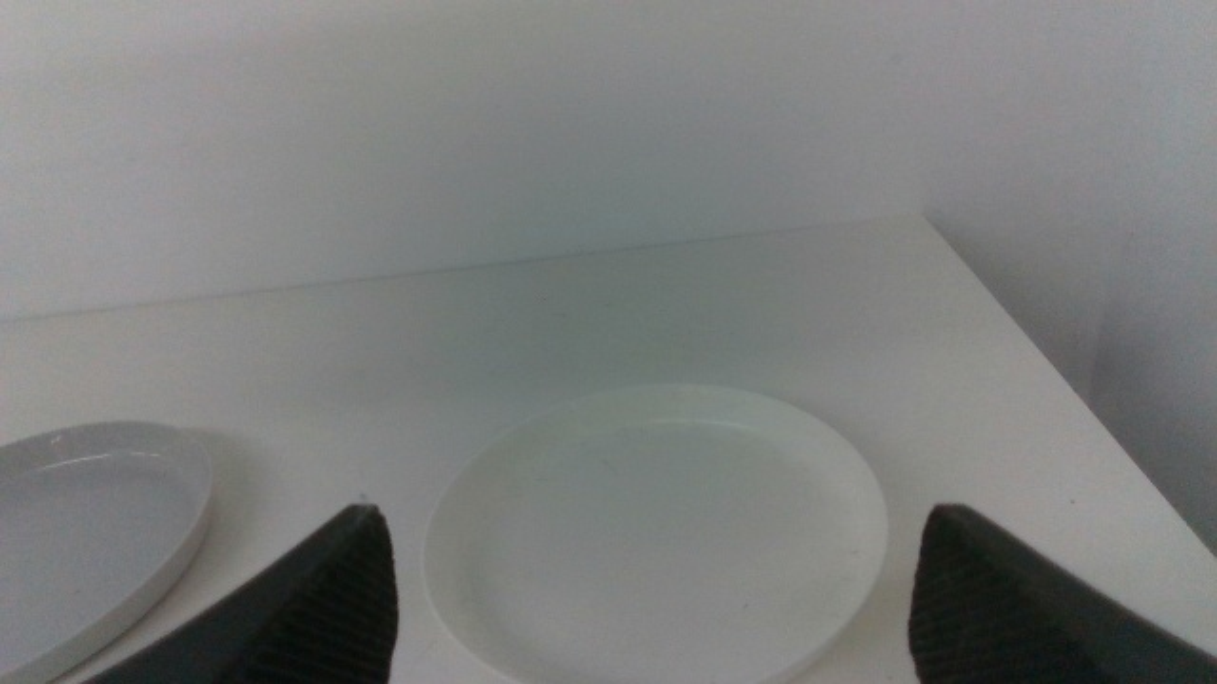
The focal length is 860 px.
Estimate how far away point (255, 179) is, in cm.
62.1
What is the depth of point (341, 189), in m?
0.624
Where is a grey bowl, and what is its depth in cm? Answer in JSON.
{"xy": [86, 532], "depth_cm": 41.1}
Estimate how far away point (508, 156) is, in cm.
61.1
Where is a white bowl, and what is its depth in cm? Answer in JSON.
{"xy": [655, 532], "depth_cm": 36.3}
